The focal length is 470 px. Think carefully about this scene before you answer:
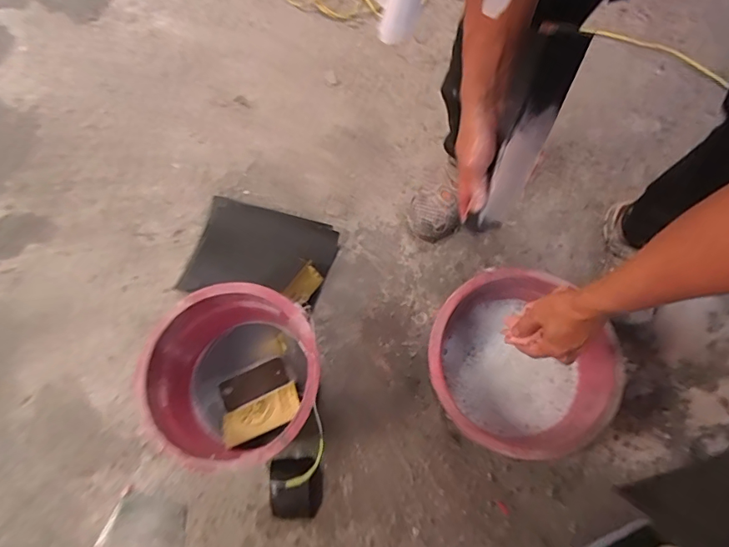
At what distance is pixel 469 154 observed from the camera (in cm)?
51.8

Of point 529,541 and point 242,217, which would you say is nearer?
point 529,541

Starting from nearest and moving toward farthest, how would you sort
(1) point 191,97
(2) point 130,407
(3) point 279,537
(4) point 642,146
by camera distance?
(3) point 279,537 < (2) point 130,407 < (4) point 642,146 < (1) point 191,97

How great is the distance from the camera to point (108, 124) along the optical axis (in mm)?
1205

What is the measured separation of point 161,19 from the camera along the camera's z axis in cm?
128.6

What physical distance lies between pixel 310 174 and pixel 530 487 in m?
0.775

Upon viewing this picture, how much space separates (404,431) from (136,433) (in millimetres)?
529

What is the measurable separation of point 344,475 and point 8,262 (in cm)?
90.1

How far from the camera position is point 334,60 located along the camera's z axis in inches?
46.06

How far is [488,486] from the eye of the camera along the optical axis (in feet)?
2.759

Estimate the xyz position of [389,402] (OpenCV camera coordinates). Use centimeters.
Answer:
(4.8, 24.2, 88.3)

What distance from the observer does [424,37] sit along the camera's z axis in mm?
1171

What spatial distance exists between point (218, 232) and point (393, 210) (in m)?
0.400

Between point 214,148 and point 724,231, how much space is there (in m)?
1.038

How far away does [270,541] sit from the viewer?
0.846 meters

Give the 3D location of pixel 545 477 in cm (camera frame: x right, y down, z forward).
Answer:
(32.1, 36.1, 83.2)

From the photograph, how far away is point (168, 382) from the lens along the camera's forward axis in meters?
0.788

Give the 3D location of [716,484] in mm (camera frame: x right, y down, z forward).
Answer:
(264, 158, 352)

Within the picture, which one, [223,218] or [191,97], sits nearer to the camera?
[223,218]

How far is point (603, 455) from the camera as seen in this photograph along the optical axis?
841mm

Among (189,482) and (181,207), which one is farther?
(181,207)

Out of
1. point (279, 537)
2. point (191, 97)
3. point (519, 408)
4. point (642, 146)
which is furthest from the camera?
point (191, 97)

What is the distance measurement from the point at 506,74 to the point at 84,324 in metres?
0.983
